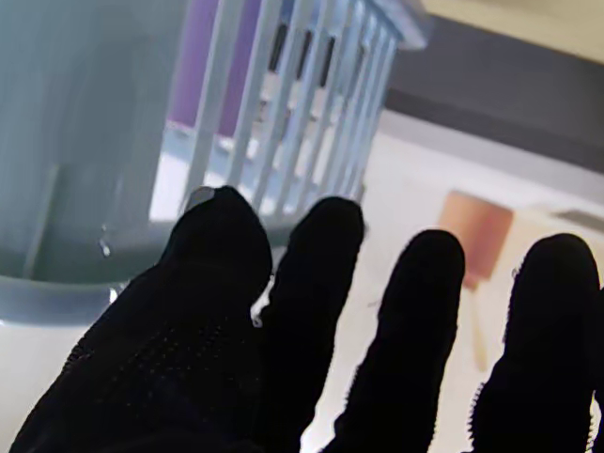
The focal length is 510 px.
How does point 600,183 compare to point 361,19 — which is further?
point 600,183

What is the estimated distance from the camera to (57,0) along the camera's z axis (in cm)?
11.7

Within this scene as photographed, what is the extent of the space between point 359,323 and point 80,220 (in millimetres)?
462

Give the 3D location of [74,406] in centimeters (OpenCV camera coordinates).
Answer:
(-2.8, 2.2, 6.4)

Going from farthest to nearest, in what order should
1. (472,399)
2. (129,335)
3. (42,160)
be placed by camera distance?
(472,399)
(42,160)
(129,335)

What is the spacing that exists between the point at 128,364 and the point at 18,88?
0.081m

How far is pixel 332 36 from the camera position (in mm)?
229

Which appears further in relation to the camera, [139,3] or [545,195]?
[545,195]

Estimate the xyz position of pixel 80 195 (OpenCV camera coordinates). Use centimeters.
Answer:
(-5.3, -0.7, 12.7)

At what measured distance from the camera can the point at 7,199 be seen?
123 millimetres

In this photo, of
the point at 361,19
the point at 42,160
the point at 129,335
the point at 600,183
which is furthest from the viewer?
the point at 600,183

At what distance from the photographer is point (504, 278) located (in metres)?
0.501

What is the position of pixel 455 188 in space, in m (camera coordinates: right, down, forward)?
(0.157, -0.039, 0.521)

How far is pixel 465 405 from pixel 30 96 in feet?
1.675

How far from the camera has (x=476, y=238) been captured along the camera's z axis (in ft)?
1.677

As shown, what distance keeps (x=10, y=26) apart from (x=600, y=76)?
0.465 metres

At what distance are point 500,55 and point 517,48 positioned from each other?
0.052 ft

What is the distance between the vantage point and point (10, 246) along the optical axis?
0.124 m

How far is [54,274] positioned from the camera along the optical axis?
12.9 cm

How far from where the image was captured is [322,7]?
8.19 inches

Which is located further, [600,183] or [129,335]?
[600,183]

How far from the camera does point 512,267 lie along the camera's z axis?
1.630ft

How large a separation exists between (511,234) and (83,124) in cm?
45.1
